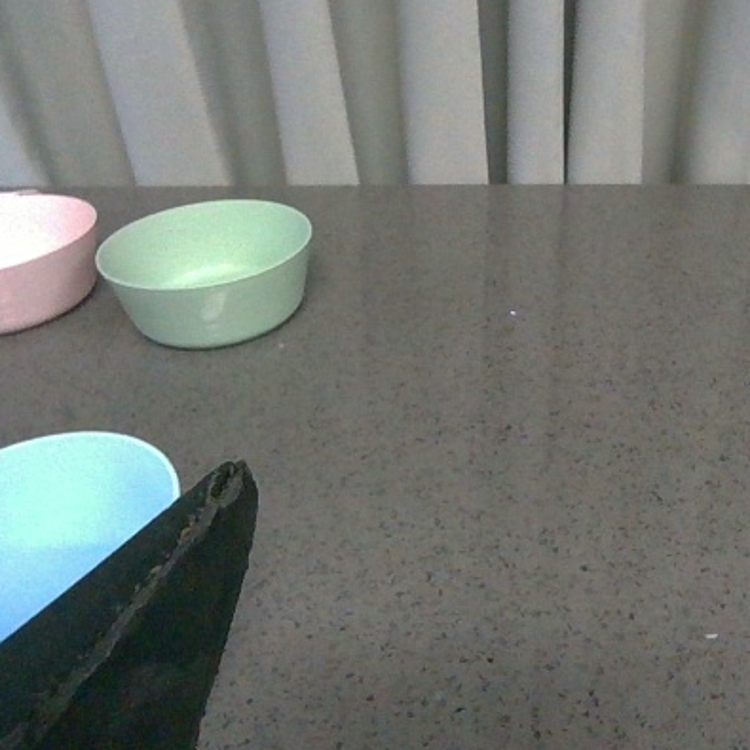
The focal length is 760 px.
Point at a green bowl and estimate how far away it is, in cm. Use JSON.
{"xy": [187, 270], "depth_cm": 47.8}
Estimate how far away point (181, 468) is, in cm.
33.3
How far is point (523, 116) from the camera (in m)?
0.607
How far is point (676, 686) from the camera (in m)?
0.239
